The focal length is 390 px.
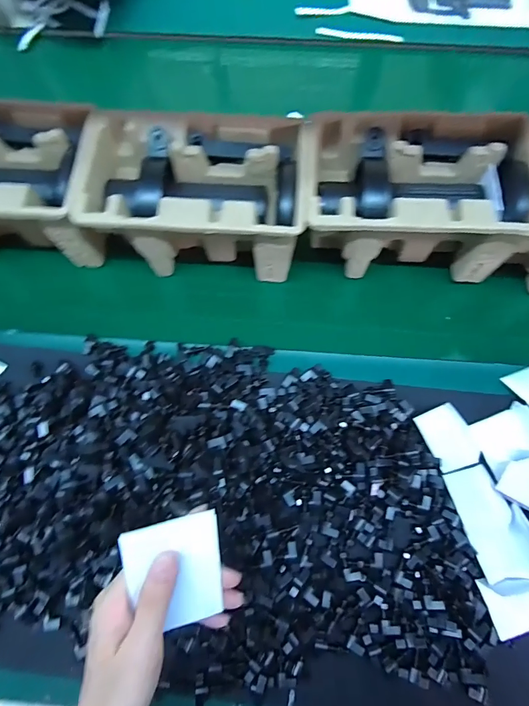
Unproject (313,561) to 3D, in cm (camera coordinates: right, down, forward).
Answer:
(4.5, 19.4, 34.8)

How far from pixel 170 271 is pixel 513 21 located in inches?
25.38

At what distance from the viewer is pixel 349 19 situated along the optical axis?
644 mm

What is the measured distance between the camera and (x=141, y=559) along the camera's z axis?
235 mm

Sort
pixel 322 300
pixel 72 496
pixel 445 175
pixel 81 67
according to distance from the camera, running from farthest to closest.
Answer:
1. pixel 81 67
2. pixel 322 300
3. pixel 445 175
4. pixel 72 496

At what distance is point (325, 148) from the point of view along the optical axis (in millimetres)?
441

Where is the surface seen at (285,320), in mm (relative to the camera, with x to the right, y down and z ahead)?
(29, -44, 560)

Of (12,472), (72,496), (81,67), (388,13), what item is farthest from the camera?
(81,67)

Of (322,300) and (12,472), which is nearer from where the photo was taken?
(12,472)

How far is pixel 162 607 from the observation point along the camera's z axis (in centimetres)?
22.9

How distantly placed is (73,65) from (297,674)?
3.447 feet

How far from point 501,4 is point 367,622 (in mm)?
866

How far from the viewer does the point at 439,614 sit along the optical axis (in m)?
0.32

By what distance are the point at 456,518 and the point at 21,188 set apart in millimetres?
527

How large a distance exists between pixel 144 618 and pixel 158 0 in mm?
855

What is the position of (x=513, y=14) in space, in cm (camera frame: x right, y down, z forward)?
(37.6, -50.6, 63.2)

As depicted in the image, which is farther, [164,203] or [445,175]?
[445,175]

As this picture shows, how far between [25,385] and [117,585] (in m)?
0.27

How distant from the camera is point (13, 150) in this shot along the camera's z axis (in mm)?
449

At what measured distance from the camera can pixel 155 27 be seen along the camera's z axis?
0.67m

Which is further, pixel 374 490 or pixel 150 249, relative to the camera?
pixel 150 249

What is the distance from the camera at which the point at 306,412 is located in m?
0.39

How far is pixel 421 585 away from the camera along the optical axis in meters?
0.34
